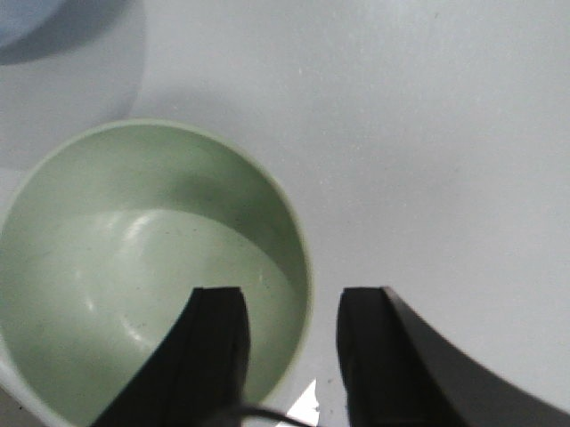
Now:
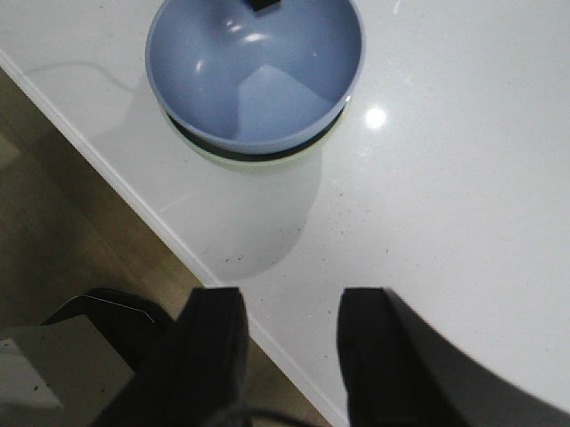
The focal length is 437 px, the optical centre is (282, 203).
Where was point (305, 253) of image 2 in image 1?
out of view
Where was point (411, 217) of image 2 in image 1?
hidden
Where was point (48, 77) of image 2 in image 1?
out of view
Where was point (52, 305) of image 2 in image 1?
hidden
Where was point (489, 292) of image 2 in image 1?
out of view
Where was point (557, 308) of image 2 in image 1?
out of view
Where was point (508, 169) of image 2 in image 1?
out of view
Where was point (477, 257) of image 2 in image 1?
out of view
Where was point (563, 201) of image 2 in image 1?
out of view
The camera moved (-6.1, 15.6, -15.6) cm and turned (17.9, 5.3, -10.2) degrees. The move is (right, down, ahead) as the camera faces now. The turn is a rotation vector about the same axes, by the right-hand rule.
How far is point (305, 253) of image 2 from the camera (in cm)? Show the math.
In image 1: out of view, so can't triangulate
Estimated depth ≈ 32.1 cm
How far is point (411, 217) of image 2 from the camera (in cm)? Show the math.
In image 1: hidden, so can't triangulate
Estimated depth ≈ 33.2 cm
